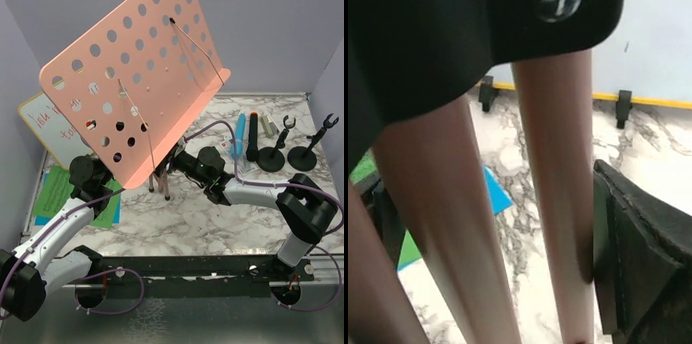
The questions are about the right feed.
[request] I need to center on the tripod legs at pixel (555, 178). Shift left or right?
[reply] right
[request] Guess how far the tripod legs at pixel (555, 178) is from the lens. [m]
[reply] about 0.101m
